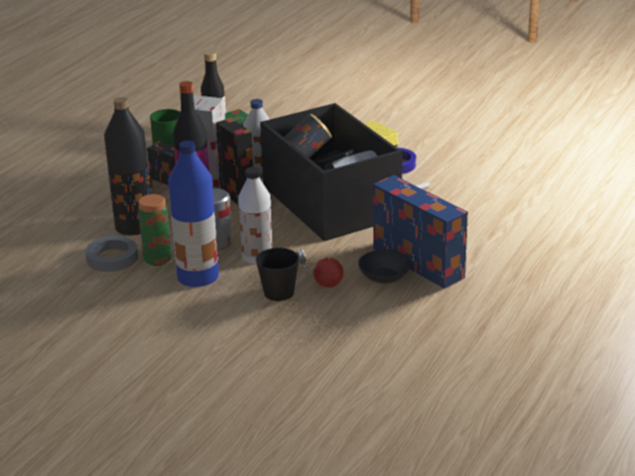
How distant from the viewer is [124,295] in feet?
8.771

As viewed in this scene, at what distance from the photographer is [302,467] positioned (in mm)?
2196

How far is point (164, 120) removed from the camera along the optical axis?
10.676 ft

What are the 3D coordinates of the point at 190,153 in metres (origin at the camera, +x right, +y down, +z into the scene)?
(-0.253, -0.169, 2.568)

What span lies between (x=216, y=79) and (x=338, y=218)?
595 millimetres

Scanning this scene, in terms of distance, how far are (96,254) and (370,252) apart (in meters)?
0.598

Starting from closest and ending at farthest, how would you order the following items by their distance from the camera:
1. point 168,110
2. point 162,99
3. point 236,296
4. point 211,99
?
point 236,296, point 211,99, point 168,110, point 162,99

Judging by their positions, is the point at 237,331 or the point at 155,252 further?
the point at 155,252

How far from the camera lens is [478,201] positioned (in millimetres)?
2981

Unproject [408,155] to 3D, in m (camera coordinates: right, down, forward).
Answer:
(0.222, -0.203, 3.158)

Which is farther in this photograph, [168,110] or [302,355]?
[168,110]

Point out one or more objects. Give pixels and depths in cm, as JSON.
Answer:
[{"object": "bottle", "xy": [192, 219], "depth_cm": 261.1}]

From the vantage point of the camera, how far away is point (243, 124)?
122.09 inches

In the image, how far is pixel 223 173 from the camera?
3.002 m

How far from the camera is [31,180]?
10.236ft

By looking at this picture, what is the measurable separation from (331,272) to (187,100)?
0.537 meters

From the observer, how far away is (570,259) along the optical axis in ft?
9.038

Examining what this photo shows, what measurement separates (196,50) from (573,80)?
1.099 metres
